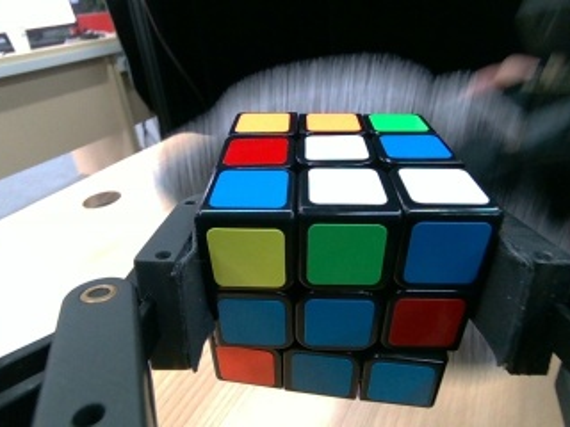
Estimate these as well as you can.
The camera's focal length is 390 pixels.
Comparing how far the cube seen at <344, 258> and the surface at <48, 59> are from the camera, the farther is the surface at <48, 59>.
The estimated depth of the surface at <253, 128> from the camera is 4.4 inches.
The distance between the lens and the surface at <371, 351> is 3.6 inches.
Comparing the surface at <209, 317> and the surface at <13, 96>, the more distant object is the surface at <13, 96>.
The surface at <431, 260> lies at roughly 3.1 inches from the camera.
From the lens, the surface at <325, 317> is about 3.4 inches away.
